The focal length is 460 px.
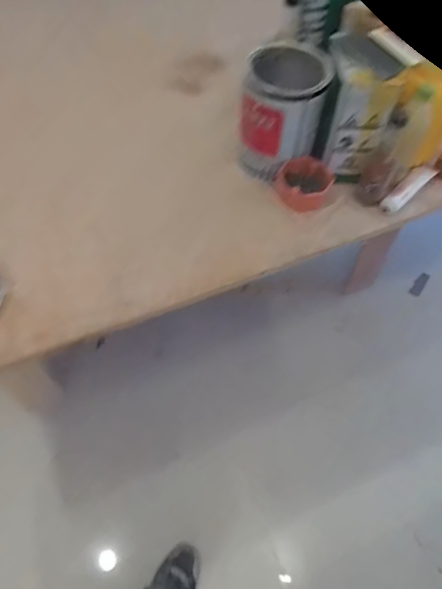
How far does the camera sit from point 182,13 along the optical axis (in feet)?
4.121

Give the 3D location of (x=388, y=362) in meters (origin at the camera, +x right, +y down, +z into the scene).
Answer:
(0.580, 0.235, 1.599)

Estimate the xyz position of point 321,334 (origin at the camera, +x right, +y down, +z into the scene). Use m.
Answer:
(0.362, 0.145, 1.672)

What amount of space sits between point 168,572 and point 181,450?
1.229 feet

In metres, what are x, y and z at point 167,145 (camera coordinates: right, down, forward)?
(-0.107, -0.296, 0.917)

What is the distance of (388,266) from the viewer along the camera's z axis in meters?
1.751

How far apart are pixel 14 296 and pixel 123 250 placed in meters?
0.207

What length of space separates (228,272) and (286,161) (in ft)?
0.818

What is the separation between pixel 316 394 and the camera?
1.578m

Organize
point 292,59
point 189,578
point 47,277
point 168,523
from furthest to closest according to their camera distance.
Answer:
point 168,523
point 189,578
point 292,59
point 47,277

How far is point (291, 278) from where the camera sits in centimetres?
167.1

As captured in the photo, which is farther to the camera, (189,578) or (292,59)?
(189,578)

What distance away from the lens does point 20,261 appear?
836mm

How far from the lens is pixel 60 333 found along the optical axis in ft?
2.513

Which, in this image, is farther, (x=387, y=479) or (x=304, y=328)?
(x=304, y=328)

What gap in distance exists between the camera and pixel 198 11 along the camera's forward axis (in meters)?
1.257

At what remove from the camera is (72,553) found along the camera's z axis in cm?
133.3

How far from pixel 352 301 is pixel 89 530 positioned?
3.750ft

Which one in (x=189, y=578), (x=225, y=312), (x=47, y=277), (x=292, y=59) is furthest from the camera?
(x=225, y=312)

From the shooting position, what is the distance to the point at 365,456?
1475 millimetres

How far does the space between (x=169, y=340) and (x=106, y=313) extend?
31.18 inches

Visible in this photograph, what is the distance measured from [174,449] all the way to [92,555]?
14.67 inches

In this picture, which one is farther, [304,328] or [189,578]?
[304,328]
